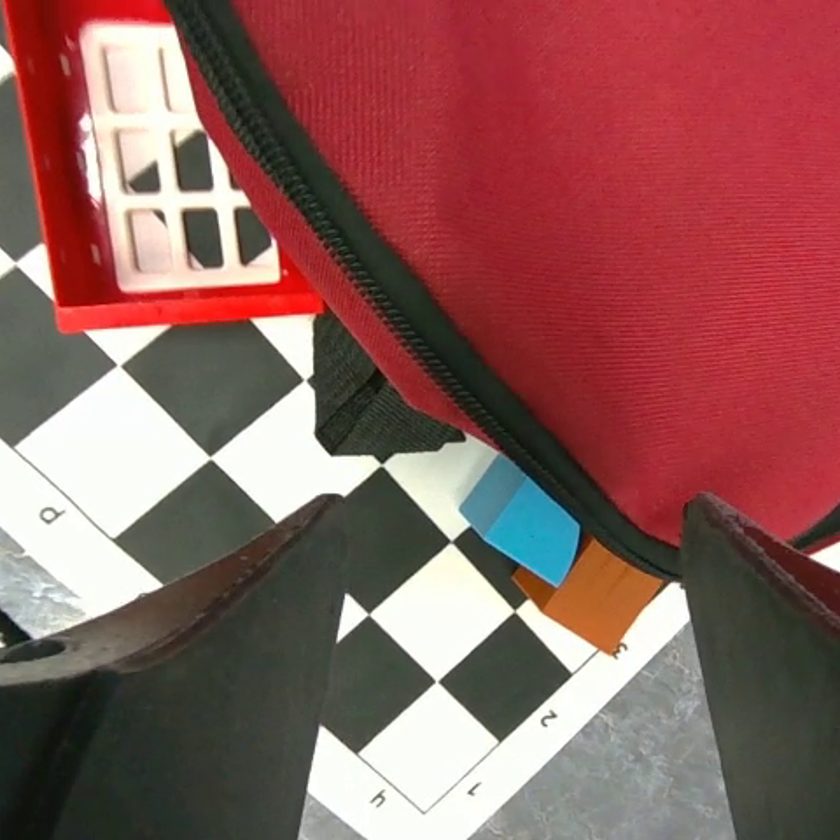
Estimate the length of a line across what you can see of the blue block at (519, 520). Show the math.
True size ≈ 4.3 cm
Opposite edges: (476, 481), (571, 567)
Size in pixels = √((571 - 476)² + (567 - 481)²) = 128 px
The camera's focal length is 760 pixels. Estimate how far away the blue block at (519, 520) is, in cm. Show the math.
Distance from the camera = focal length × true size / size in pixels = 760 × 4.3 / 128 = 25.5 cm
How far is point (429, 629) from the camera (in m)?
0.266
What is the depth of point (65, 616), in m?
0.226
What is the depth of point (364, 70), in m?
0.130
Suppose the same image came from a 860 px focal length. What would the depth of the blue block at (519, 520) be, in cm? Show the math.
Distance from the camera = focal length × true size / size in pixels = 860 × 4.3 / 128 = 28.9 cm
